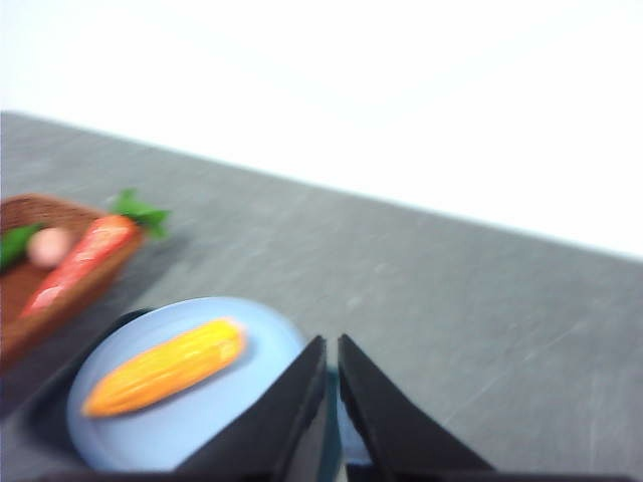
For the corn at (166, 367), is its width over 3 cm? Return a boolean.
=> True
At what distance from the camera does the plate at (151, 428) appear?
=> The depth is 386 mm.
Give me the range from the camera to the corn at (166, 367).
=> About 392 mm from the camera.
